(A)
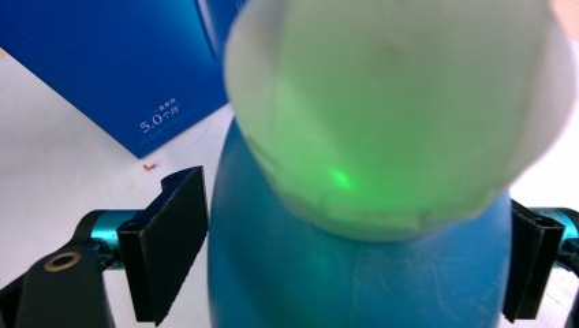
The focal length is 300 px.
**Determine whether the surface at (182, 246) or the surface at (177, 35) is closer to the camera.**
surface at (182, 246)

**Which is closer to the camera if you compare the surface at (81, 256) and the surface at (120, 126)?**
surface at (81, 256)

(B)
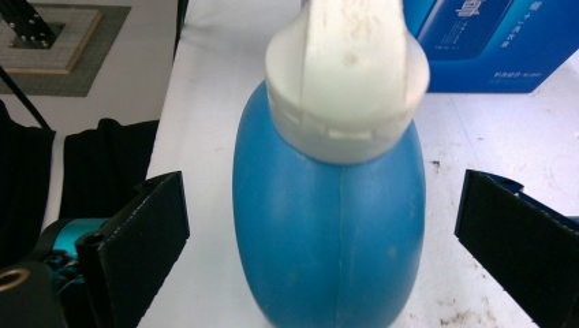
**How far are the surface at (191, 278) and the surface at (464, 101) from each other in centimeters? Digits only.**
30.7

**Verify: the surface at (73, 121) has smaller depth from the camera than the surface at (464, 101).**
Nope

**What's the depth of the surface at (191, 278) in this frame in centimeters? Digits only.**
21.5

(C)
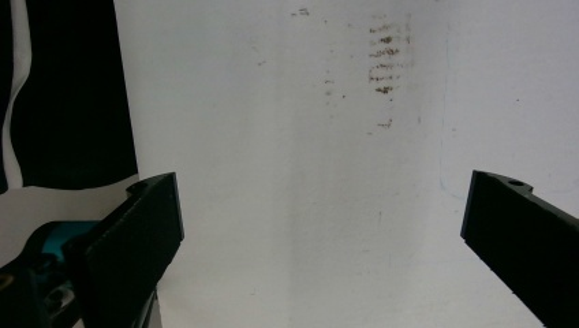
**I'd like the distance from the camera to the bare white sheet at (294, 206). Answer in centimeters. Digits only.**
29.6

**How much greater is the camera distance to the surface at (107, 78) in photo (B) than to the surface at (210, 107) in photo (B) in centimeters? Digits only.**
92.2

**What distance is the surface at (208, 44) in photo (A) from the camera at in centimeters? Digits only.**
20.3

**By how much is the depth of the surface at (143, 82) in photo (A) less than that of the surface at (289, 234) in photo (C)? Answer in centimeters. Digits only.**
11.0

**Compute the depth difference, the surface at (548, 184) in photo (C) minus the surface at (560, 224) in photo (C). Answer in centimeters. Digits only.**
25.2

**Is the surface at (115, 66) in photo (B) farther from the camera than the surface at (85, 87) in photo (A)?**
Yep

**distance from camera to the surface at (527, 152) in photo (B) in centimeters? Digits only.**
27.6

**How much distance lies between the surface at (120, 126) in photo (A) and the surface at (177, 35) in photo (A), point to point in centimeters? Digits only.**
7.6

